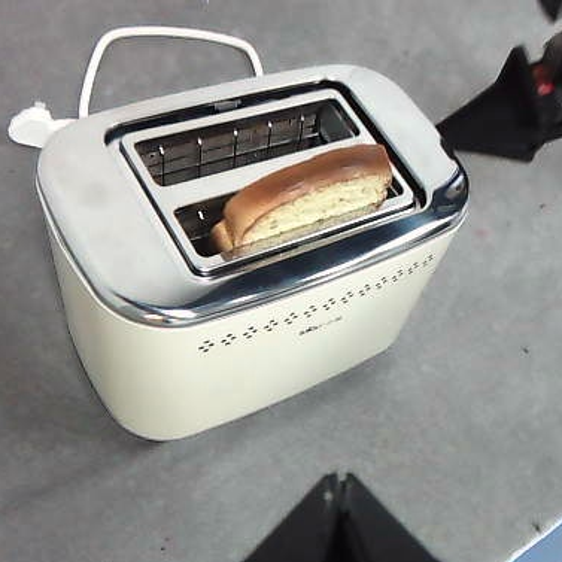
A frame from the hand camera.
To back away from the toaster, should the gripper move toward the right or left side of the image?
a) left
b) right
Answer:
b
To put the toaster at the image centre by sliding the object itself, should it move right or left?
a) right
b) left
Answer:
a
